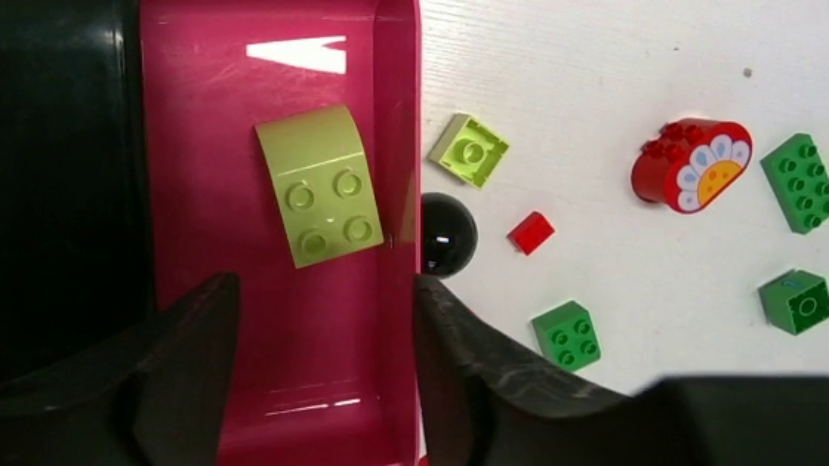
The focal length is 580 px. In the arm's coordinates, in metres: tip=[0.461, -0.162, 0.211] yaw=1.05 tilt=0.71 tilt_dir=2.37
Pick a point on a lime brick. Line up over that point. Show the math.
Lime brick: at (314, 150)
Spot straight below the gripper: (303, 248)
Gap right in the image ≈ 0.005 m
Gap up in the image ≈ 0.032 m
Image right, in the arm's axes = (cos(yaw), sin(yaw)) = (cos(1.05), sin(1.05)) = (0.498, 0.867)
Image up, in the arm's axes = (-sin(yaw), cos(yaw)) = (-0.867, 0.498)
Move = gap right × image right + gap up × image up = 0.005 × (0.498, 0.867) + 0.032 × (-0.867, 0.498) = (-0.025, 0.020) m
New position = tip + move = (0.461, -0.162) + (-0.025, 0.020) = (0.436, -0.142) m
Length of the move = √((-0.025)² + 0.020²) = 0.032 m
Lined up to begin with (within 0.02 m)? 0.032 ≥ 0.02, so no
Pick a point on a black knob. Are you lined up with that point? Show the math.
Black knob: at (449, 230)
Spot straight below the gripper: (303, 248)
Gap right in the image ≈ 0.049 m
Gap up in the image ≈ 0.005 m
Image right, in the arm's axes = (cos(yaw), sin(yaw)) = (cos(1.05), sin(1.05)) = (0.498, 0.867)
Image up, in the arm's axes = (-sin(yaw), cos(yaw)) = (-0.867, 0.498)
Move = gap right × image right + gap up × image up = 0.049 × (0.498, 0.867) + 0.005 × (-0.867, 0.498) = (0.020, 0.045) m
New position = tip + move = (0.461, -0.162) + (0.020, 0.045) = (0.481, -0.117) m
Length of the move = √(0.020² + 0.045²) = 0.049 m
Lined up (within 0.02 m)? 0.049 ≥ 0.02, so no
